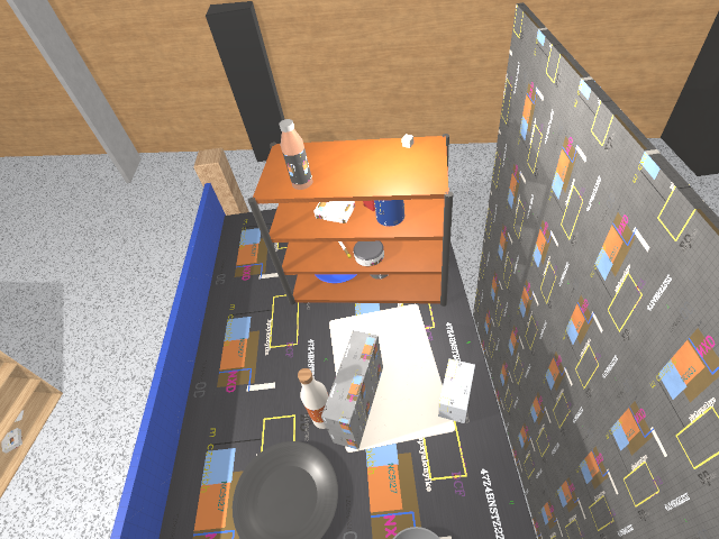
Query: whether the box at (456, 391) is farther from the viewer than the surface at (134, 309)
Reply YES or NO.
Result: NO
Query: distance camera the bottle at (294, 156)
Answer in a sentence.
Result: As far as I can tell, the bottle at (294, 156) is 96 centimetres from the camera.
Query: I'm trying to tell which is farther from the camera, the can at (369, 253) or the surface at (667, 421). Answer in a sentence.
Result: From the camera's viewpoint, the farther of the can at (369, 253) and the surface at (667, 421) is the can at (369, 253).
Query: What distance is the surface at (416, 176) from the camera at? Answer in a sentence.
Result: The surface at (416, 176) lies at roughly 101 centimetres from the camera.
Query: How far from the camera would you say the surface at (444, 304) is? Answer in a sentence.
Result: The estimated depth of the surface at (444, 304) from the camera is 126 centimetres.
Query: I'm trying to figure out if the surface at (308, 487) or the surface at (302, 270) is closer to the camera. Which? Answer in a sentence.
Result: Depth-wise, of the surface at (308, 487) and the surface at (302, 270), the nearer is the surface at (308, 487).
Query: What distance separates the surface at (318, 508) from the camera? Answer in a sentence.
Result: The surface at (318, 508) lies at roughly 95 centimetres from the camera.
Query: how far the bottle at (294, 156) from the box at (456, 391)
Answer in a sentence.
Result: The actual distance between the bottle at (294, 156) and the box at (456, 391) is close to 65 centimetres.
